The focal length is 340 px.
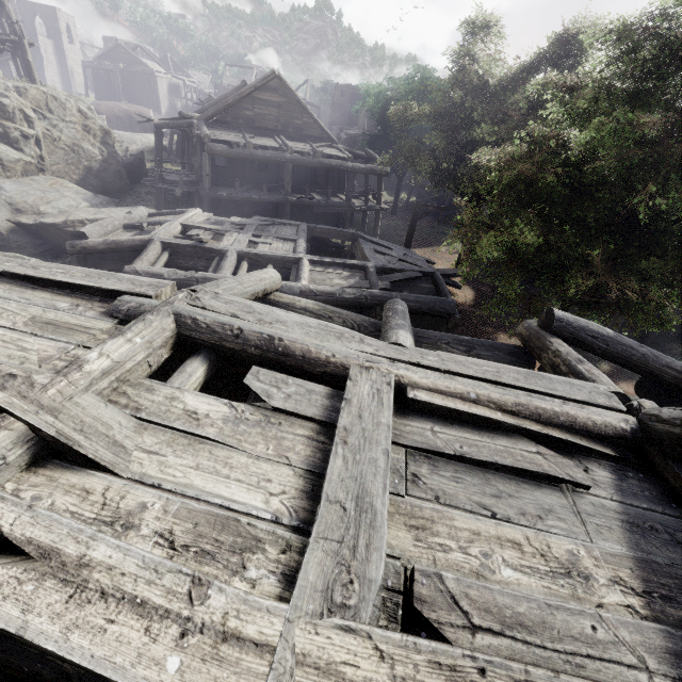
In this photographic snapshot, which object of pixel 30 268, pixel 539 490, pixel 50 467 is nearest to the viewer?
pixel 50 467

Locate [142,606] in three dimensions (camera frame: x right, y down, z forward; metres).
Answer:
(-0.79, 1.06, 1.36)

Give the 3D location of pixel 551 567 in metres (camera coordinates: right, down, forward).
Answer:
(1.17, 1.26, 1.90)

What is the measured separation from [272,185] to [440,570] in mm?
23710

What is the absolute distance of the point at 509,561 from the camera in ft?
6.23

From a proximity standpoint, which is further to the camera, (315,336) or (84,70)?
(84,70)

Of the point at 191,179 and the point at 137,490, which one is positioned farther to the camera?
the point at 191,179

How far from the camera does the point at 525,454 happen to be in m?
2.57

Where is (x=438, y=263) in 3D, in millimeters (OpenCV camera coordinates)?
(6876, -5448, 24047)

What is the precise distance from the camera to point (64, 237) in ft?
48.0

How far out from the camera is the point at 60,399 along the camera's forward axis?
2.17m

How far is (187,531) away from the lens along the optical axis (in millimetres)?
1741

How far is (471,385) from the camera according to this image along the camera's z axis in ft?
9.72

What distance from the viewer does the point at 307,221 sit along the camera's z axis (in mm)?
24312

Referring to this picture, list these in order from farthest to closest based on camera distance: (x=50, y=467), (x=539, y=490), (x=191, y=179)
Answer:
(x=191, y=179), (x=539, y=490), (x=50, y=467)

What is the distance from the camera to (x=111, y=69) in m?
49.5

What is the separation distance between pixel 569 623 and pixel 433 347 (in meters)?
4.13

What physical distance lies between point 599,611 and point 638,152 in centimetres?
862

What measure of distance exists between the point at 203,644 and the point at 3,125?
24221mm

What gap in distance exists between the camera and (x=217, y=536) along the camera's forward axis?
1736mm

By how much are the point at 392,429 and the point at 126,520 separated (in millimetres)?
1738

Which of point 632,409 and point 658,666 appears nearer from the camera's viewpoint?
point 658,666

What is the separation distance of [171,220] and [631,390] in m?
19.4
